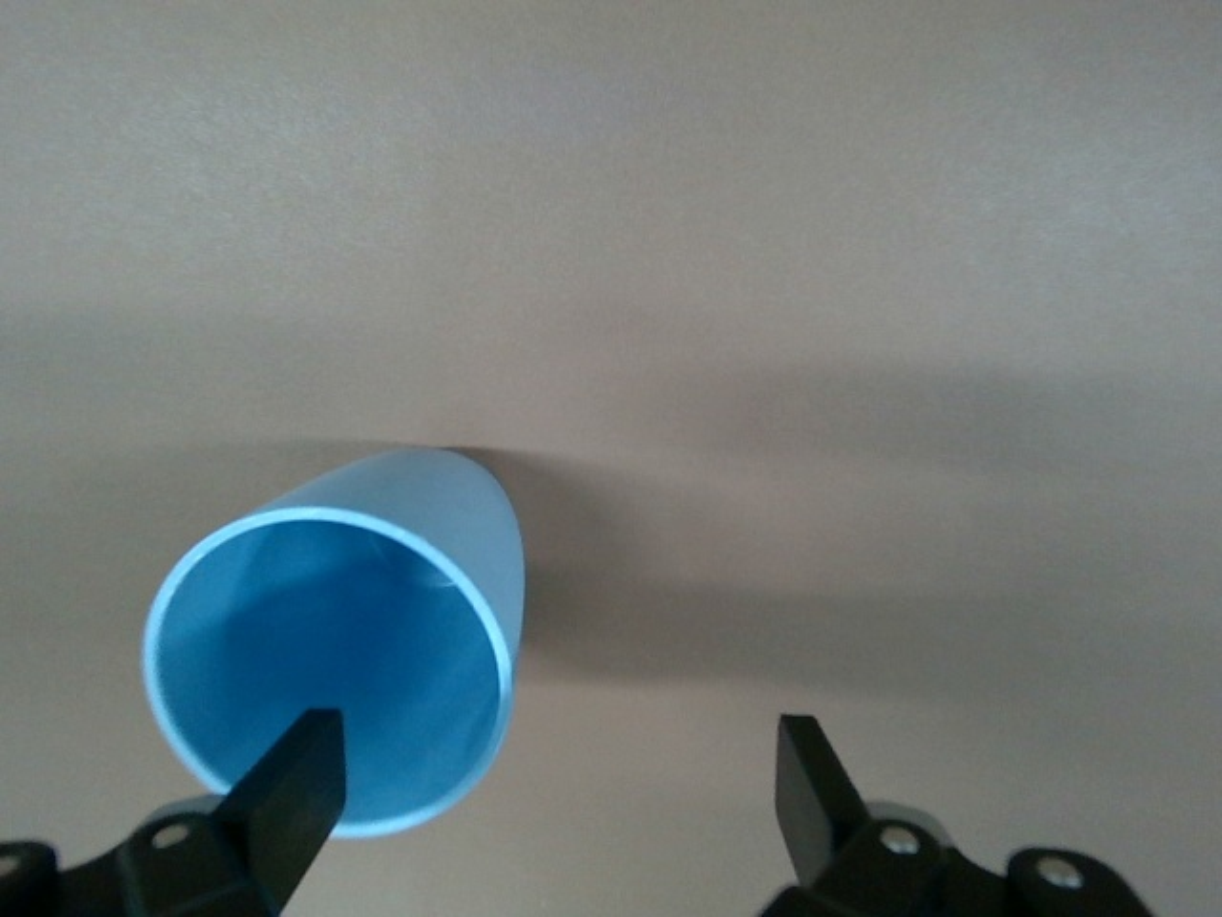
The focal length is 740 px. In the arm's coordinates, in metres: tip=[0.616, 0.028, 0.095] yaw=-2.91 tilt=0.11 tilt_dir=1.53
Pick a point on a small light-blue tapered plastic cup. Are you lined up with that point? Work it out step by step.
Small light-blue tapered plastic cup: at (363, 597)
Spot straight below the gripper: (590, 571)
Error right in the picture: about -0.073 m
Error up in the picture: about -0.002 m
Picture right, in the arm's axes = (cos(yaw), sin(yaw)) = (cos(-2.91), sin(-2.91)) = (-0.973, -0.230)
Picture up, in the arm's axes = (-sin(yaw), cos(yaw)) = (0.230, -0.973)
Move = error right * picture right + error up * picture up = -0.073 * (-0.973, -0.230) + (-0.002) * (0.230, -0.973) = (0.071, 0.019) m
Target = tip + move = (0.616, 0.028) + (0.071, 0.019) = (0.687, 0.047) m
Length of the move = sqrt(0.071^2 + 0.019^2) = 0.073 m
Lined up (within 0.02 m)? 0.073 >= 0.02, so no
